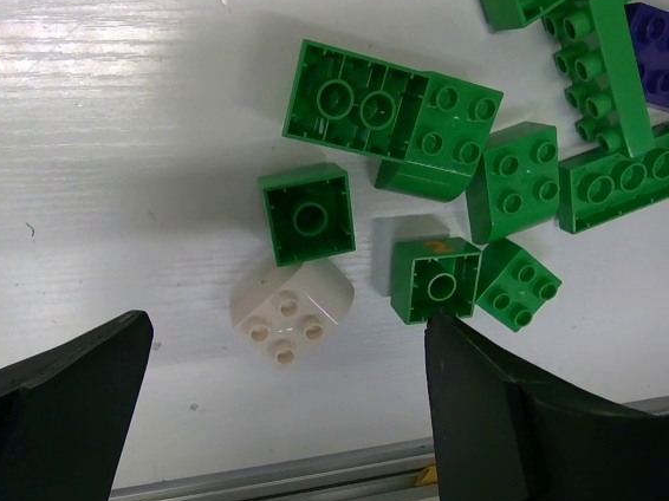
> Which direction in the image, down or up, should the small square green brick @ (307,201) be moved toward the white lego @ (292,307)?
Options: down | up
down
> Is my hand over to the right of the small square green brick @ (307,201)?
Options: Yes | No
No
